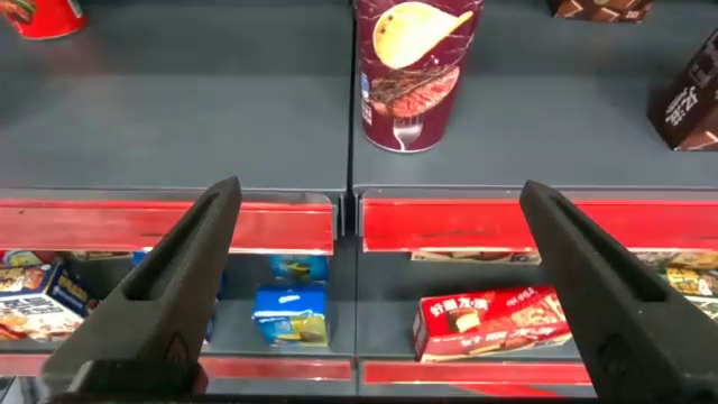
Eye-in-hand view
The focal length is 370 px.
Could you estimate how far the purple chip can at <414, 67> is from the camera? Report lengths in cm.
Approximately 21.8 centimetres.
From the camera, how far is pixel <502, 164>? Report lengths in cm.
Roughly 25.8 centimetres.
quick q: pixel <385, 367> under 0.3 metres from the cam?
No
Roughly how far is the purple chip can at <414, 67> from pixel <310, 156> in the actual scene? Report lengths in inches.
Around 3.8 inches.
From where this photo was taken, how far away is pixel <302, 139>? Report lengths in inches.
11.0 inches from the camera.
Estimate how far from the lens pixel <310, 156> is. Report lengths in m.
Approximately 0.269 metres.
